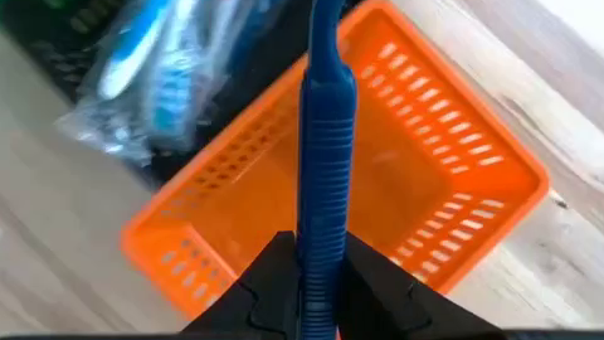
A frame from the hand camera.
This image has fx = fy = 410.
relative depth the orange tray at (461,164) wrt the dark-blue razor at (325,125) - 13 centimeters
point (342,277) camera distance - 9 centimeters
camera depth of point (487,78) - 24 centimeters
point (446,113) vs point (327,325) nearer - point (327,325)
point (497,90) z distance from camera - 24 centimeters
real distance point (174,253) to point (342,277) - 12 centimeters
